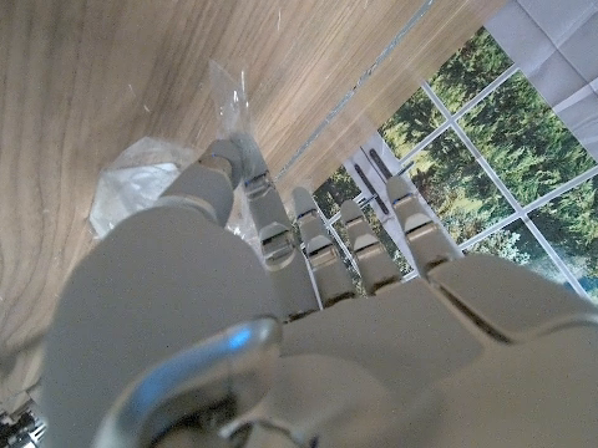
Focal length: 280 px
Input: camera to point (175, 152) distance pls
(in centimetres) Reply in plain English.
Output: The depth of point (175, 152) is 20.8 centimetres.
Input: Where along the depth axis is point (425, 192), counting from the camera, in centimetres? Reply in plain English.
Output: Seen from the camera, point (425, 192) lies at a depth of 56.1 centimetres.
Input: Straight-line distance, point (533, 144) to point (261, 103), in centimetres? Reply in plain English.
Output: Measured in 3D, the distance from point (533, 144) to point (261, 103) is 48.2 centimetres.
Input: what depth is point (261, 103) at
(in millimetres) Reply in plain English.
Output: The distance between the lens and point (261, 103) is 239 millimetres.
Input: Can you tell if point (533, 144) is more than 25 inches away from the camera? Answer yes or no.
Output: No.
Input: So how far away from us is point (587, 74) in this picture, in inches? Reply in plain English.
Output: Looking through the camera, point (587, 74) is about 16.3 inches away.
